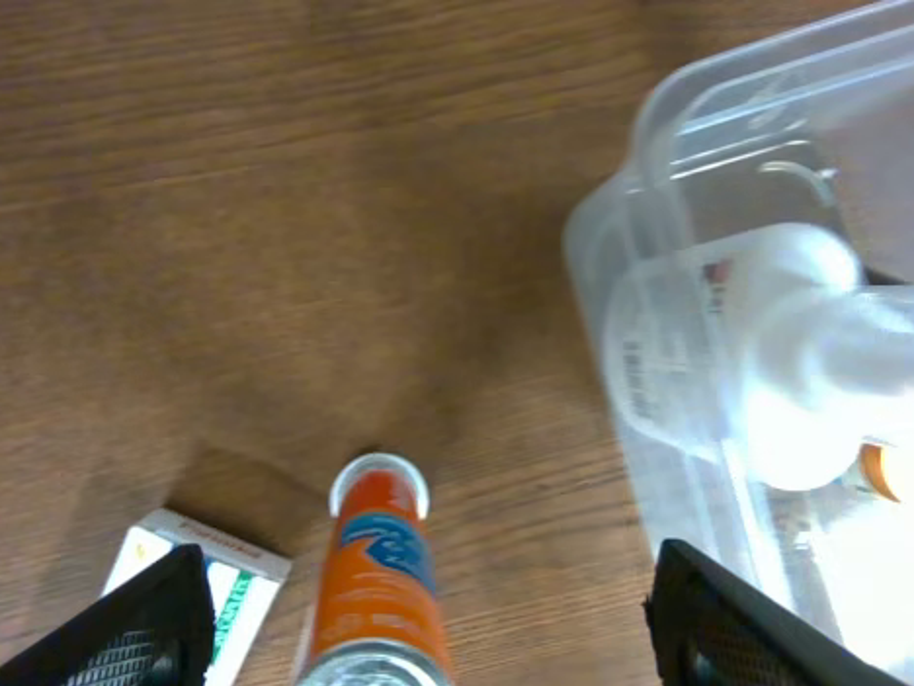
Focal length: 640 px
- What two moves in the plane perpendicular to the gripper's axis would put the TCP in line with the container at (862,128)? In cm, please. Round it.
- 17 cm to the right, 4 cm up.
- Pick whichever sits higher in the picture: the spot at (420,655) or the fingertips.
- The fingertips.
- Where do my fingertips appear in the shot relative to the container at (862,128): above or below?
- Below.
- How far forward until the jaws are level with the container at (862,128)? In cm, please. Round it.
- 19 cm.
